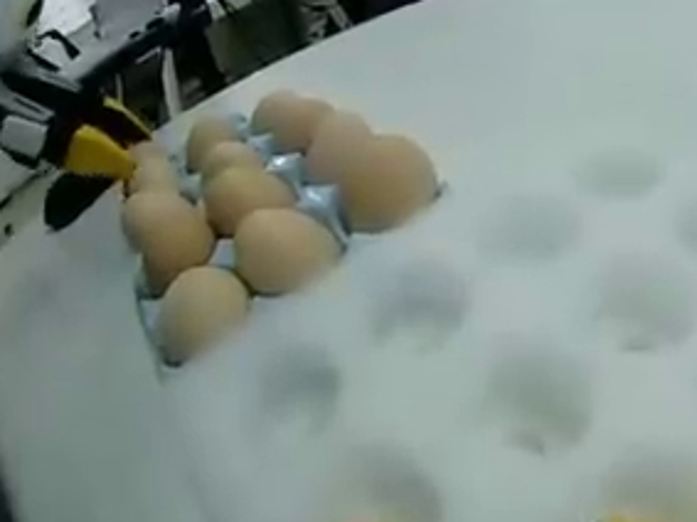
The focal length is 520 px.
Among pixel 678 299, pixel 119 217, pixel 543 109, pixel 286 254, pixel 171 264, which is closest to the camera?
pixel 678 299

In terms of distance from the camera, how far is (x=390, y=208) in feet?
0.702

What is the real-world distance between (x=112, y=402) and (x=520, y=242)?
21.3cm

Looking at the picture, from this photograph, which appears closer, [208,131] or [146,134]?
[208,131]

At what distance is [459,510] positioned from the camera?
118 mm

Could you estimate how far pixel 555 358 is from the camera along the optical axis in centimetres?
14.1

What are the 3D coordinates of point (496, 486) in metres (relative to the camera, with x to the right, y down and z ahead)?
(0.035, 0.058, 0.119)

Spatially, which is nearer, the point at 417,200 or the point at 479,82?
the point at 417,200

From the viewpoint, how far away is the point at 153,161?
1.104 ft

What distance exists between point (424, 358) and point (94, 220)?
39.7 cm

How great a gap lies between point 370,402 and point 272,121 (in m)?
0.219

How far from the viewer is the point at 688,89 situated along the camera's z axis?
289mm

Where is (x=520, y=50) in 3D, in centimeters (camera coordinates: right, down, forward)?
(14.3, -19.0, 41.7)

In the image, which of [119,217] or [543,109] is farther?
[119,217]

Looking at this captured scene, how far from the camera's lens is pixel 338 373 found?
0.166 metres

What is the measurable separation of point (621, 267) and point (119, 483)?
8.82 inches

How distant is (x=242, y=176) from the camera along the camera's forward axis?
0.820ft

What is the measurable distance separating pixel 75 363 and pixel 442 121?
11.29 inches

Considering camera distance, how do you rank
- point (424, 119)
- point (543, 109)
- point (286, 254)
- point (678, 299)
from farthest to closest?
point (424, 119)
point (543, 109)
point (286, 254)
point (678, 299)

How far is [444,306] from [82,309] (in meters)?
0.273

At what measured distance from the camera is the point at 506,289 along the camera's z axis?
16.8cm

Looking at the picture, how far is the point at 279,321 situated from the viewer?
0.193 meters

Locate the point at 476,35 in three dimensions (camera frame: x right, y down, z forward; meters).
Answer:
(0.118, -0.230, 0.479)
